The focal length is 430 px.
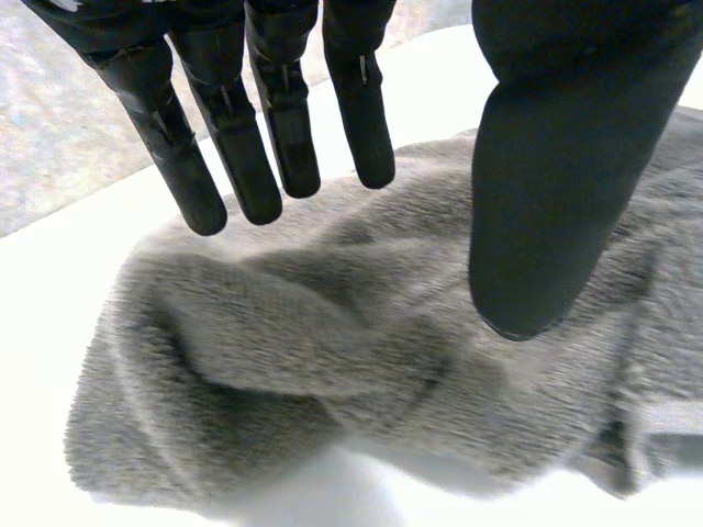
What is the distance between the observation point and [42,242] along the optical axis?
0.532 meters

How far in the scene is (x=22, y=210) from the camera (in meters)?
0.599

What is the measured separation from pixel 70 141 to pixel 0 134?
7.7cm

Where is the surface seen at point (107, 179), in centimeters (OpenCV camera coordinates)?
(-37.3, -13.3, 65.1)

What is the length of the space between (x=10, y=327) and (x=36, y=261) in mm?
128

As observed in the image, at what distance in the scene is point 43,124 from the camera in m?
0.587

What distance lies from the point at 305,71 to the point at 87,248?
512mm

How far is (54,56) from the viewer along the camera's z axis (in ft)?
1.879

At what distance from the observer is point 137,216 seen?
0.520 metres

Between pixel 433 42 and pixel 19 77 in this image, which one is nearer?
pixel 19 77

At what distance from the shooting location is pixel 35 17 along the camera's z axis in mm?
552

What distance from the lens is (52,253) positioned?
497 mm

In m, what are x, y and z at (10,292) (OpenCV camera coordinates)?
(-0.350, 0.026, 0.437)

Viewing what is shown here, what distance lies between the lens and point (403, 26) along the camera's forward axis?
0.909m

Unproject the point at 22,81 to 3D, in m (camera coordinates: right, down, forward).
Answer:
(-0.433, -0.243, 0.561)

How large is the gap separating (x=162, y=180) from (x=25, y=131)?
0.185 metres

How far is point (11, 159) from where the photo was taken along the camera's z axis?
22.68 inches

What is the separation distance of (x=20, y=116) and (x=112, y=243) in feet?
0.852

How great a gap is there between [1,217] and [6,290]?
210 millimetres
